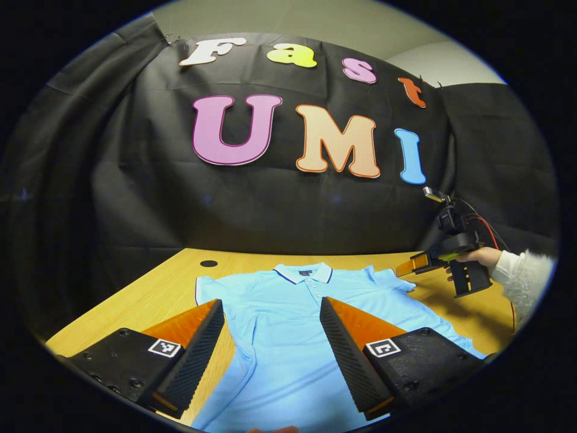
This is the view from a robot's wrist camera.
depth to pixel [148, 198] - 54.6 centimeters
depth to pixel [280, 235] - 65.4 centimeters
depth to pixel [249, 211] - 62.9 centimeters
